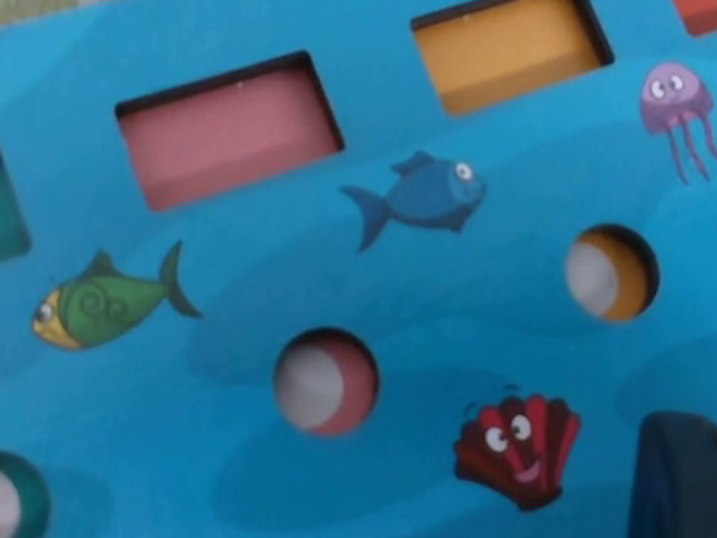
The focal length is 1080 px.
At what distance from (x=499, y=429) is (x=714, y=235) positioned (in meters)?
0.04

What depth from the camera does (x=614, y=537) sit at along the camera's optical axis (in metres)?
0.13

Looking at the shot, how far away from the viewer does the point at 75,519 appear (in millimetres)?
121

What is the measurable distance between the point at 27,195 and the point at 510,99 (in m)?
0.06

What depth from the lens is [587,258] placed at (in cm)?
14.1

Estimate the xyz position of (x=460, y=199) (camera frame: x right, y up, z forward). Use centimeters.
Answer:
(1.3, 0.9, 13.7)

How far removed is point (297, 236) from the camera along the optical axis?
0.13m

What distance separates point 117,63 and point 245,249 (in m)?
0.03

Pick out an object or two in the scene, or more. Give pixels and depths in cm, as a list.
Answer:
- board [186,374]: 12.6 cm

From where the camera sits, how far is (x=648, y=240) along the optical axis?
14.0 centimetres

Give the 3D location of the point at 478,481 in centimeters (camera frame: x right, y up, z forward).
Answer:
(1.4, -2.5, 12.9)

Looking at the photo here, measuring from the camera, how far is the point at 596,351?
0.444ft

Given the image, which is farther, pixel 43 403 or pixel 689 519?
pixel 43 403

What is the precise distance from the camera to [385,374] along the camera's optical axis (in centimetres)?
13.0

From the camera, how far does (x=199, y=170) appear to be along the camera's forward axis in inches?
5.32

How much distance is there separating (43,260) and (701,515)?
7.7cm
